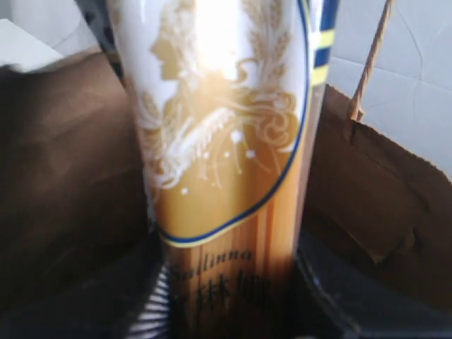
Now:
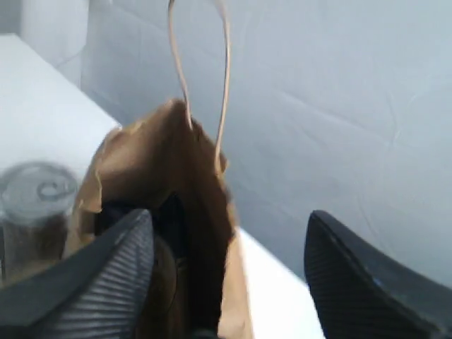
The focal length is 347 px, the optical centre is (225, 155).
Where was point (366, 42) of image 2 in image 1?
out of view
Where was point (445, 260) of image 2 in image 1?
out of view
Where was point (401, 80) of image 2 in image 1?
[423, 19]
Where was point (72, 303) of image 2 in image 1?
on the gripper
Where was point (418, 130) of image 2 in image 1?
[445, 73]
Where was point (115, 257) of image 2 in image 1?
on the gripper
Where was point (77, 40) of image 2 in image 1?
[72, 20]
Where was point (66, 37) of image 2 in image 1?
[60, 17]
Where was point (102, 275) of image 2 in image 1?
on the gripper
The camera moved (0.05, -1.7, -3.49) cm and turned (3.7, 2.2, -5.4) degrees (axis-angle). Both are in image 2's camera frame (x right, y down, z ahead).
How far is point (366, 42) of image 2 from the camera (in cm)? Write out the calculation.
Same point in image 1: out of view, so can't triangulate
Estimated depth ≈ 60.1 cm
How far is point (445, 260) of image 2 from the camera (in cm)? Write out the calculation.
Same point in image 1: out of view, so can't triangulate
Estimated depth ≈ 66.0 cm
